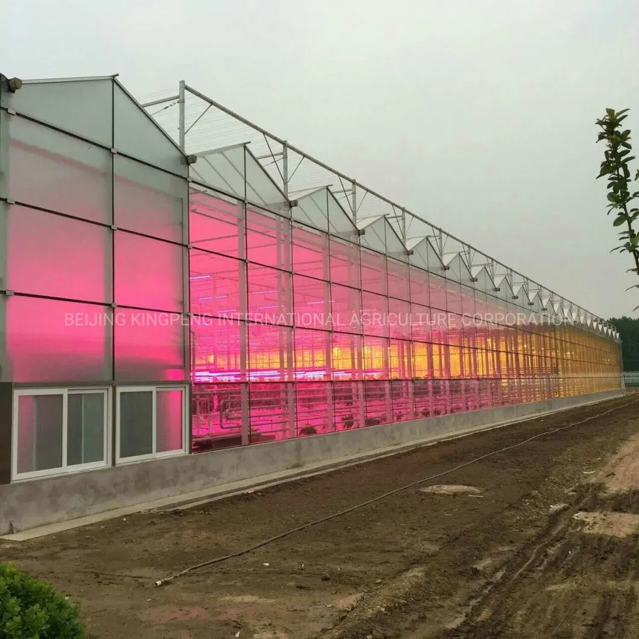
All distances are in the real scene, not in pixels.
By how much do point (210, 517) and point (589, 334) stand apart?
55.7 metres

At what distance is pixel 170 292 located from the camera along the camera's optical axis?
12812 millimetres

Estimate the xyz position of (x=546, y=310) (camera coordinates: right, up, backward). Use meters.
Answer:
(16.41, 0.68, -45.16)

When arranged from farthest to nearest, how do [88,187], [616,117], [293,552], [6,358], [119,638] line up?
[88,187] > [6,358] > [293,552] > [119,638] > [616,117]

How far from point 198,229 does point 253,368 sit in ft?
11.8

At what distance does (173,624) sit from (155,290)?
788 centimetres

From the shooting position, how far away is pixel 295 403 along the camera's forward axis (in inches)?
655

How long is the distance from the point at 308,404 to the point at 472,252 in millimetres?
18663

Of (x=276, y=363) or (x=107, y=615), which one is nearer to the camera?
(x=107, y=615)

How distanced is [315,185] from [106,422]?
1070cm

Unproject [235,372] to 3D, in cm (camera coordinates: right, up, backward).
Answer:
(-197, -125, -1461)

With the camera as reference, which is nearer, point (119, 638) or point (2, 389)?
point (119, 638)

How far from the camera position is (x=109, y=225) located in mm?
11578

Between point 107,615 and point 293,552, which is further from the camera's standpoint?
point 293,552

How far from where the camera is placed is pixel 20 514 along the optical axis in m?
9.23

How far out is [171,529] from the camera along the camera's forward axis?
31.4 ft

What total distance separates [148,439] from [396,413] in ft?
38.8

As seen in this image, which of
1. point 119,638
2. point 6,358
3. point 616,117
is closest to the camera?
point 616,117

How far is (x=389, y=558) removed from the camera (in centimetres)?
755

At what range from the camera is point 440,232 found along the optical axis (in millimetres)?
28625

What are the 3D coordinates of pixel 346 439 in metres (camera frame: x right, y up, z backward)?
(0.80, -3.51, -18.25)

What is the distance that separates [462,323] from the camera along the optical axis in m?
29.4

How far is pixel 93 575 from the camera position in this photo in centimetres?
714
